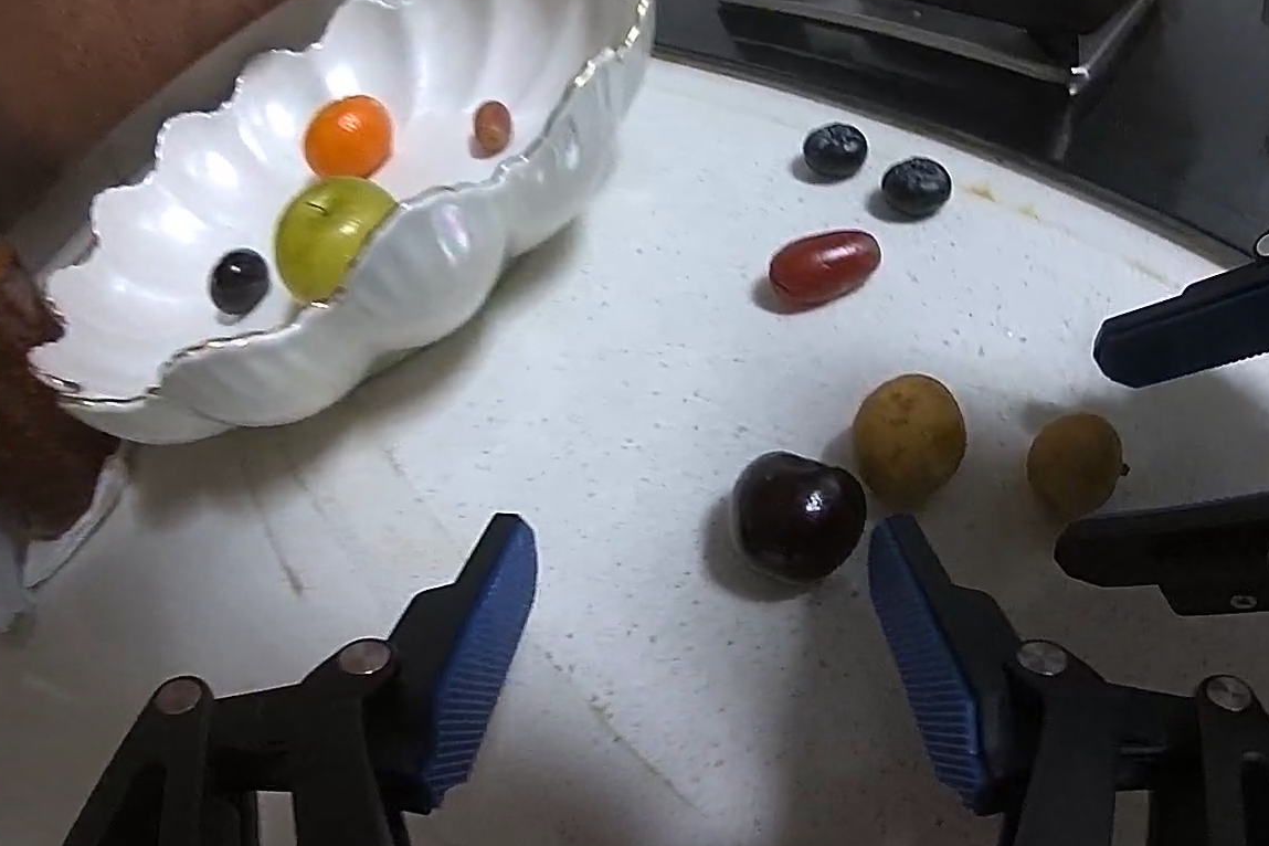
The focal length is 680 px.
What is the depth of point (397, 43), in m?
0.314
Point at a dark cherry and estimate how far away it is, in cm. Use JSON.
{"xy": [797, 510], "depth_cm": 12.9}
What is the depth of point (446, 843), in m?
0.113
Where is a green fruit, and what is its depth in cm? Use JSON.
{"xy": [325, 226], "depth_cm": 18.5}
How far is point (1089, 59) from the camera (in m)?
0.227
